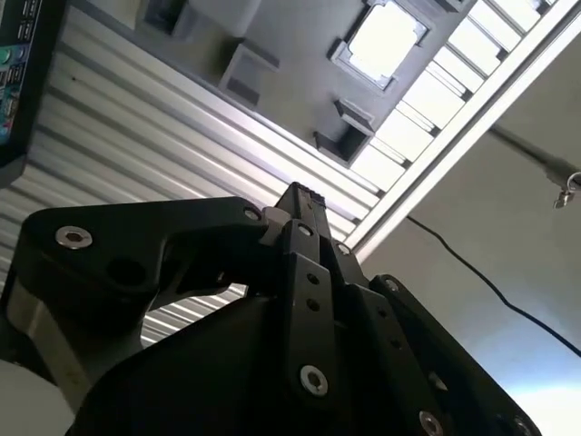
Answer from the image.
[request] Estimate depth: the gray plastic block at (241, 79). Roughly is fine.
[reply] About 30 centimetres.
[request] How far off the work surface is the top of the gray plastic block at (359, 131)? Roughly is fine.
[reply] About 5 centimetres.
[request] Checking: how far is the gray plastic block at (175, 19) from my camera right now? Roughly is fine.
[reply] About 27 centimetres.
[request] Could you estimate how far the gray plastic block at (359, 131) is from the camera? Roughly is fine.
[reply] About 31 centimetres.
